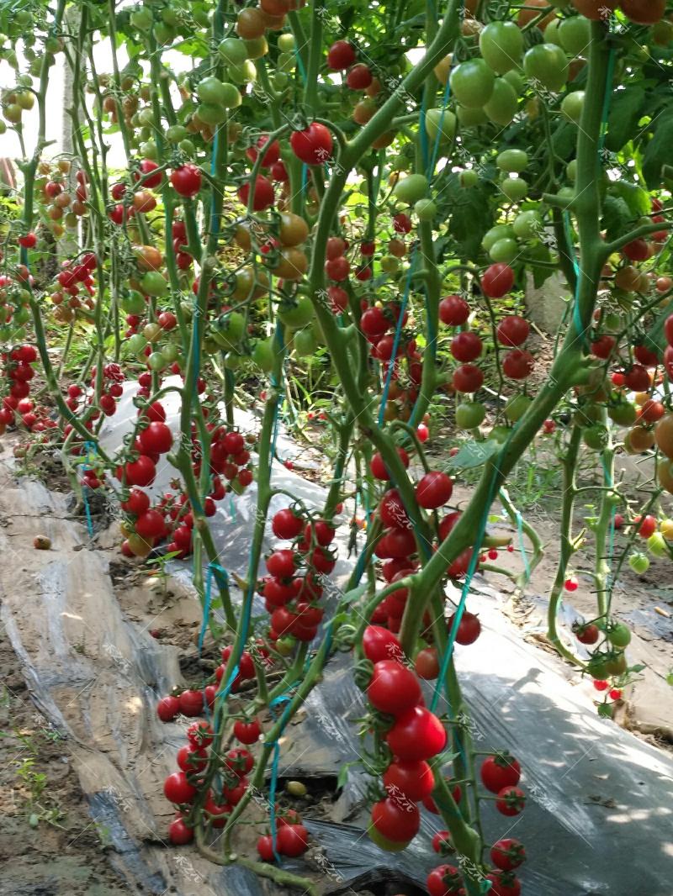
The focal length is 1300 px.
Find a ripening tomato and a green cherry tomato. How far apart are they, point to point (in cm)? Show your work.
Ripening tomato: pixel (416, 735), depth ≈ 79.8 cm
Green cherry tomato: pixel (501, 45), depth ≈ 78.3 cm
Offset in the image plane ≈ 42.1 cm
Depth offset = 79.8 - 78.3 = 1.5 cm
Distance = √(offset in the image plane² + depth offset²) = √(42.1² + 1.5²) = 42.1 cm
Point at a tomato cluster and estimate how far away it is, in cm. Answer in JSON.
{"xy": [292, 584], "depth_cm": 110.7}
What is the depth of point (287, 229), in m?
0.90
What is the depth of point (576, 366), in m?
0.80
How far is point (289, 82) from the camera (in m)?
1.19
